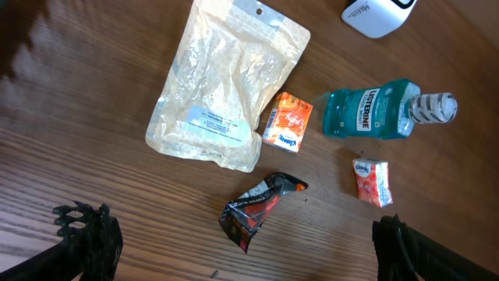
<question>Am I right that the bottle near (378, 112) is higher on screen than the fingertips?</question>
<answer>Yes.</answer>
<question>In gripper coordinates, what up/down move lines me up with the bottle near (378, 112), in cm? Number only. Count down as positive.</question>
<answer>3.4</answer>
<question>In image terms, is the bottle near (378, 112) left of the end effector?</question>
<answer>No.</answer>
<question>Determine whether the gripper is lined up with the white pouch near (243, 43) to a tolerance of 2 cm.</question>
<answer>No.</answer>
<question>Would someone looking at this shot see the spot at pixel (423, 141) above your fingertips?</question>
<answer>Yes.</answer>
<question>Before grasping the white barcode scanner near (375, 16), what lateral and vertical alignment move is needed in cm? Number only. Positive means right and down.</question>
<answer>19.3, -7.4</answer>
